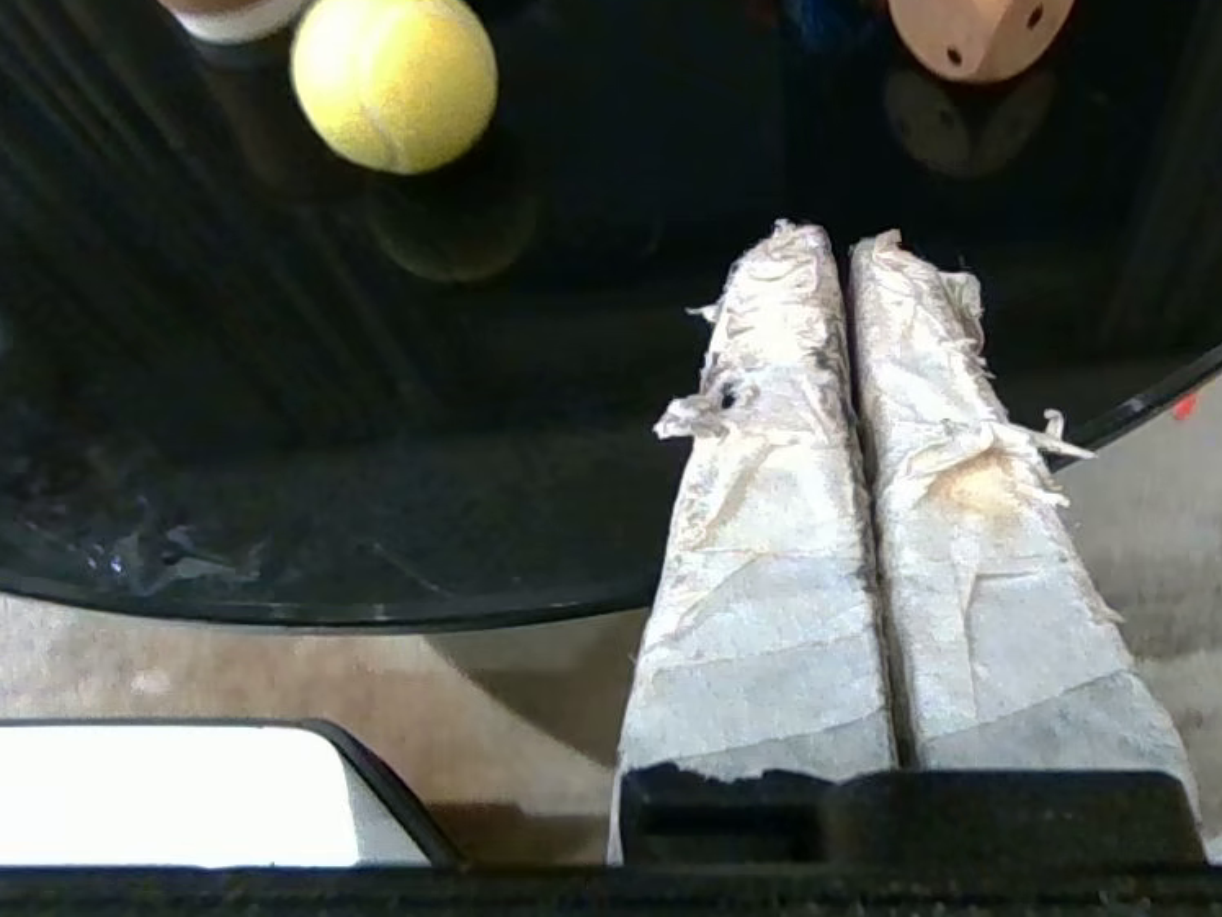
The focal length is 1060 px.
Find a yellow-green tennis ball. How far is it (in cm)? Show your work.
Location: (392, 64)
Edge pixels: (291, 72), (495, 72)
Size in pixels = 495 − 291 = 204 px
Physical size ≈ 6.5 cm
Depth = focal length × physical size ÷ size in pixels = 1060 × 6.5 ÷ 204 = 33.8 cm
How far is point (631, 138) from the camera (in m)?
0.378
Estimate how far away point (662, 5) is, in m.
0.414
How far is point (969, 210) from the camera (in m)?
0.354
